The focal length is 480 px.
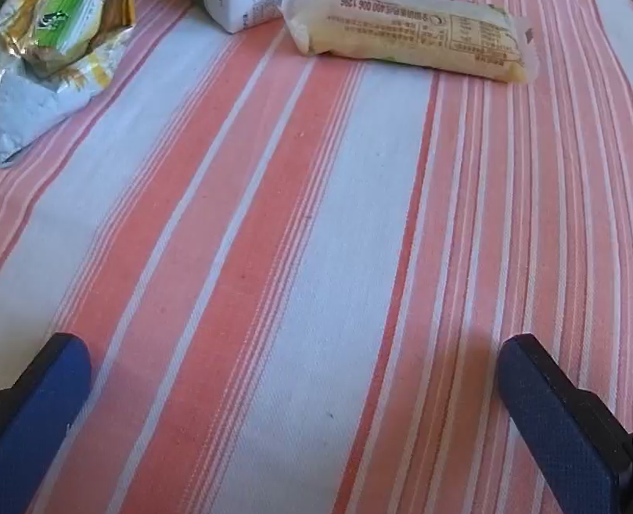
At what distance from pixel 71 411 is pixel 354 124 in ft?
0.379

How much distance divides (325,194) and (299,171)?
0.037ft

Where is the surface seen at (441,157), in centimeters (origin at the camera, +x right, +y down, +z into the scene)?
(3.8, -3.0, 14.2)

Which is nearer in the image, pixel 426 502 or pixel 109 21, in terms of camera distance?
pixel 426 502

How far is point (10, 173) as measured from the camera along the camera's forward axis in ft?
0.445

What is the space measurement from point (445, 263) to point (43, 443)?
0.105m

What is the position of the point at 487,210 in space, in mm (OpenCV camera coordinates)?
(49, -13, 132)

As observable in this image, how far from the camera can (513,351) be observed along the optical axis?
101 millimetres

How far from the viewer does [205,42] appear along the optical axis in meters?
0.169

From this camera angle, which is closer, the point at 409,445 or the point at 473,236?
the point at 409,445

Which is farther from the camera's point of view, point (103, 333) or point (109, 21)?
point (109, 21)

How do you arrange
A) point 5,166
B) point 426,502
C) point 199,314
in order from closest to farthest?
1. point 426,502
2. point 199,314
3. point 5,166

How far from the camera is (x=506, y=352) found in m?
0.104

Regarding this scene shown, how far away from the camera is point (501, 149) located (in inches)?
5.62

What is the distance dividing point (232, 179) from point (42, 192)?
2.42 inches

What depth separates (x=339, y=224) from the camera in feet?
0.426

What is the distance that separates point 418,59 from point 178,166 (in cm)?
9.0

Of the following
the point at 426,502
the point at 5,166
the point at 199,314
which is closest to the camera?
the point at 426,502

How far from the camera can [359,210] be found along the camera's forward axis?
0.132 m

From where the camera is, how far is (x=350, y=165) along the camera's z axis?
140mm

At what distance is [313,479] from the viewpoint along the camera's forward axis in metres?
0.097

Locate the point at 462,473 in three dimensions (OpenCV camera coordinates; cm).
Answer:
(3.3, 4.9, 9.8)

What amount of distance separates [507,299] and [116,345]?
0.326 feet
